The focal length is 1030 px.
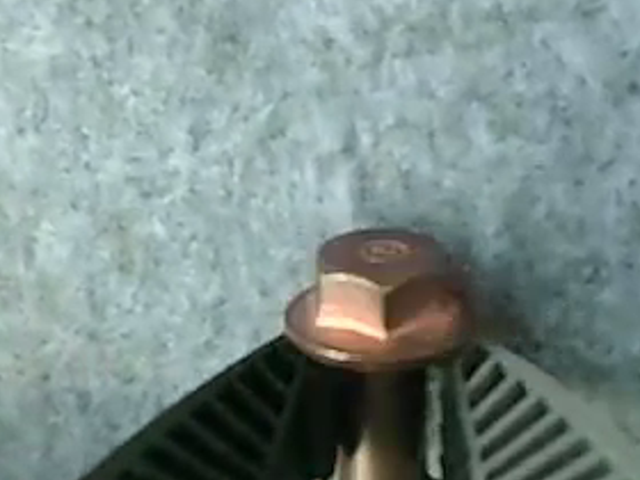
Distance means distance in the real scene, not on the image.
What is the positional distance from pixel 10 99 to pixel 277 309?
0.04 m

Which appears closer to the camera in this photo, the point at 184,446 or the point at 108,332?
the point at 184,446

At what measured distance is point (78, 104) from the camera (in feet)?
0.41

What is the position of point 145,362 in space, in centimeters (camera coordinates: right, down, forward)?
(-2.2, 1.5, 13.4)

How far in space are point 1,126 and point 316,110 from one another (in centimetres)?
4.0

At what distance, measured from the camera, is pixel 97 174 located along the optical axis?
0.418 feet

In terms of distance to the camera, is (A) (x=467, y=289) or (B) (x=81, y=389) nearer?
(A) (x=467, y=289)

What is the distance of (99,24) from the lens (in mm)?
121

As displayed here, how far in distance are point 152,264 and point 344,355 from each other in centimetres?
3.2

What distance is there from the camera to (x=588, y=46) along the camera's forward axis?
0.11m

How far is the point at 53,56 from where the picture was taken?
12.4 cm

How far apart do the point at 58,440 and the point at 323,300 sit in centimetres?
5.0

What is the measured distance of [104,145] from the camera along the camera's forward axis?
12.6 centimetres

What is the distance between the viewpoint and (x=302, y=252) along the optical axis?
0.405 feet

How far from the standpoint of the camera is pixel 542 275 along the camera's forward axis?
4.59 inches

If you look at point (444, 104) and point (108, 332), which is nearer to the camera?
point (444, 104)

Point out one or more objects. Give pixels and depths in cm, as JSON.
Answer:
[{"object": "copper bolt", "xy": [376, 300], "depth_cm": 10.6}]

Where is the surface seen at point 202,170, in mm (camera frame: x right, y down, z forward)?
(-14, -8, 123)
